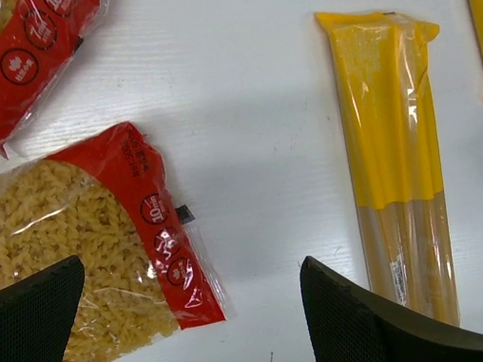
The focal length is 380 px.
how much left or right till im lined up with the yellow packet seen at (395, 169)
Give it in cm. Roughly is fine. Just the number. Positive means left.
-15

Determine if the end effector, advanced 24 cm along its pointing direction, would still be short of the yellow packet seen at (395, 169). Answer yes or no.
no

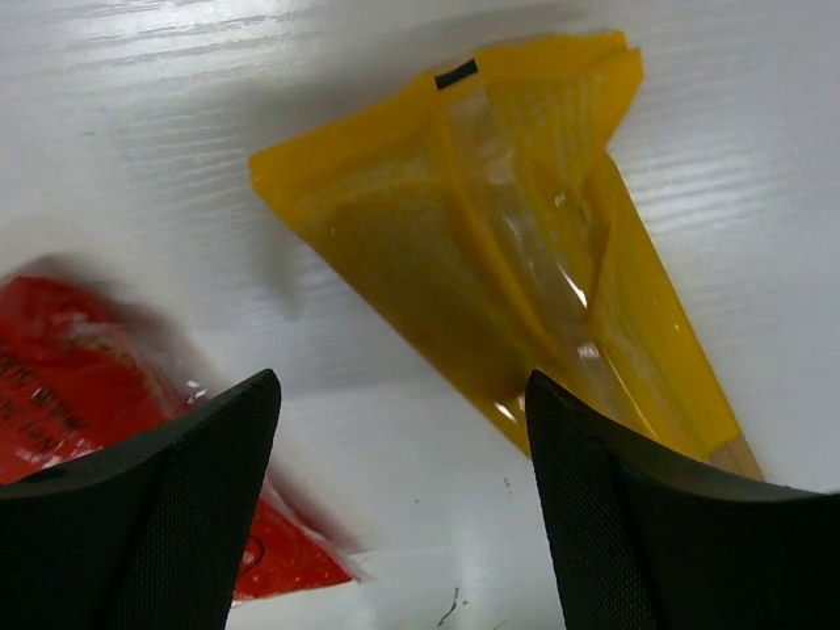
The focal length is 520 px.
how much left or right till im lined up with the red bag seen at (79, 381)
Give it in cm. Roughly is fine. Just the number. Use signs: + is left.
8

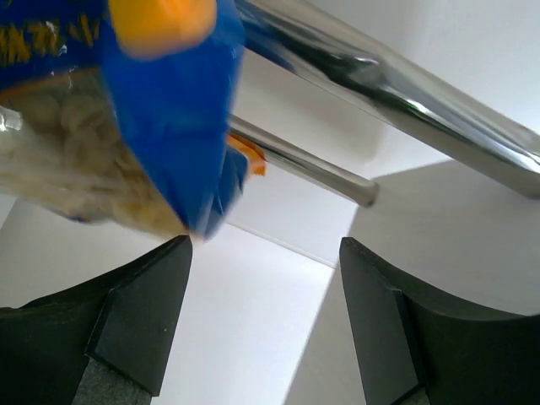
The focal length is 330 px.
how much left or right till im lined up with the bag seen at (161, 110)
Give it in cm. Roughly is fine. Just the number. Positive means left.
3

